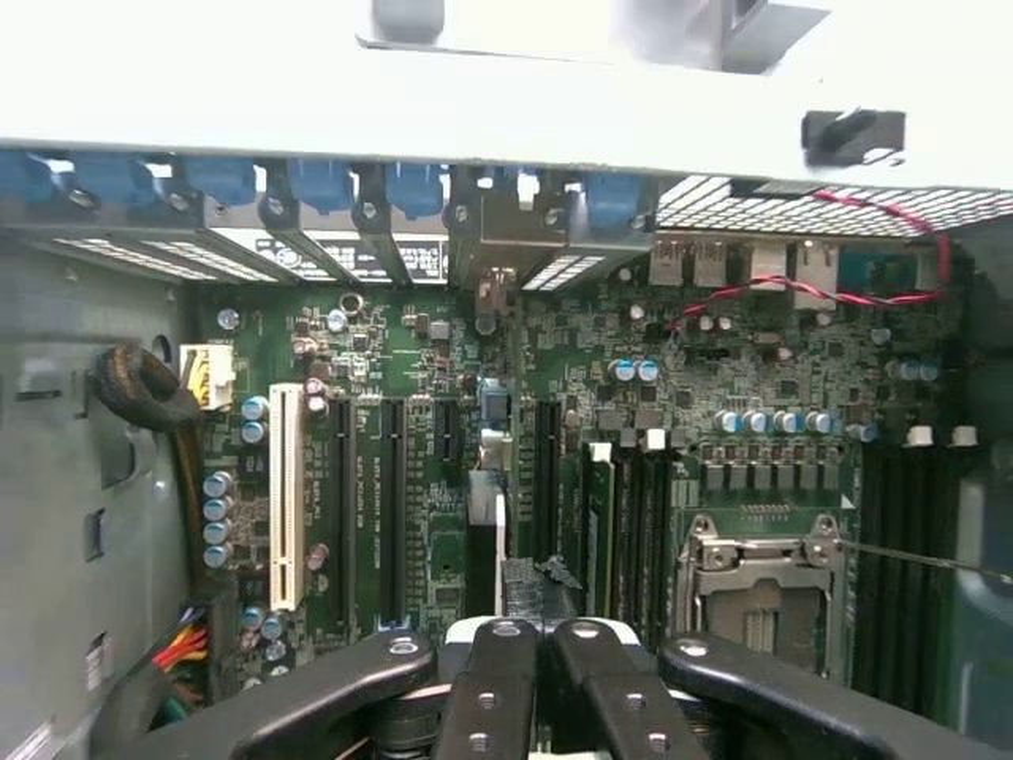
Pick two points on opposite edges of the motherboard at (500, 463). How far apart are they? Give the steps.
Actual span ~ 27.3 cm
Edge pixels: (207, 465), (862, 461)
Span in the image = sqrt((862 - 207)**2 + (465 - 461)**2) = 655 px
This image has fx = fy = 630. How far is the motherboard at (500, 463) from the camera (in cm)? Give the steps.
Distance = focal length * actual span / span in the image = 630 * 27.3 / 655 = 26.3 cm
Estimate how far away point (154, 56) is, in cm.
9.4
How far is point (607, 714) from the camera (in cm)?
8.1
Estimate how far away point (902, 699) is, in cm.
27.5
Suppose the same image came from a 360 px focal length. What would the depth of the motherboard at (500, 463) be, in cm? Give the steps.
Distance = focal length * actual span / span in the image = 360 * 27.3 / 655 = 15.0 cm
